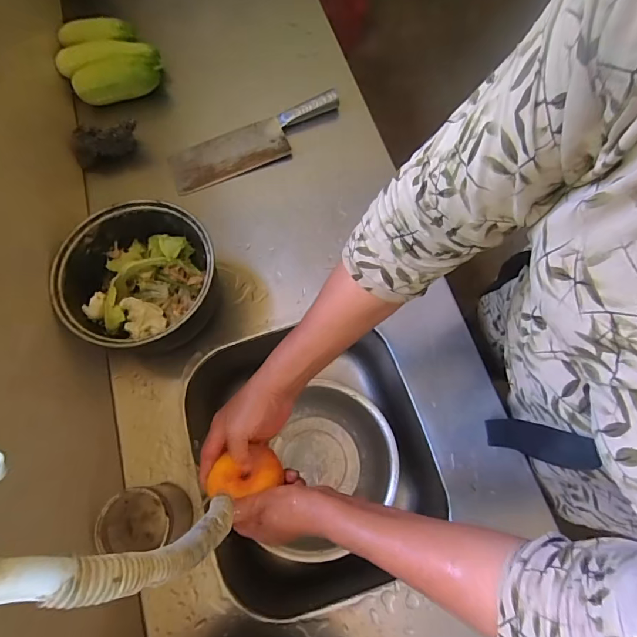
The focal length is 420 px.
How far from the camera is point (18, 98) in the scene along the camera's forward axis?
2.517ft

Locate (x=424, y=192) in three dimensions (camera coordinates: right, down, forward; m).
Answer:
(0.086, -0.102, 0.338)

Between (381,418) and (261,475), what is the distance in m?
0.26

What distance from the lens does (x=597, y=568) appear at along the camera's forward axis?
29.4 centimetres

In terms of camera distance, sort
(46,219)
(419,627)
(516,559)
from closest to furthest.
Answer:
(516,559) → (419,627) → (46,219)

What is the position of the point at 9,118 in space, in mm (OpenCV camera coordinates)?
(-574, -373, 777)

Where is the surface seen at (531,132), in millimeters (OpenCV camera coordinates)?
(124, -109, 243)

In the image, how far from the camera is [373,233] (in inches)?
14.71

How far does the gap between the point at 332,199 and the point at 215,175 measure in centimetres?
20.5

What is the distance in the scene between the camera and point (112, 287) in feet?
1.84

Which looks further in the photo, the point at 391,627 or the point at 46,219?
the point at 46,219

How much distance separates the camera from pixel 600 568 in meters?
0.29

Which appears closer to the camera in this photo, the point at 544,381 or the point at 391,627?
the point at 544,381

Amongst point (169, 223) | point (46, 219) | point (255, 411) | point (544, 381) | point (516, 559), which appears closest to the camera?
point (516, 559)

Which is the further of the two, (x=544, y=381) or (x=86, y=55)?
(x=86, y=55)

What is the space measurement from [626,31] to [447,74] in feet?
5.77

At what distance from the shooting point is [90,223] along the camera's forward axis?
0.57 metres

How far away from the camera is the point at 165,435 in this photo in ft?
1.89

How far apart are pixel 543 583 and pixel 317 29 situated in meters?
0.91

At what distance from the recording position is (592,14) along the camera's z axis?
0.630 feet

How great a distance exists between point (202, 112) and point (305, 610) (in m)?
0.88

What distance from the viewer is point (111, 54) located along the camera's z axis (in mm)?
750

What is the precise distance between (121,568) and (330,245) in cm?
51.7
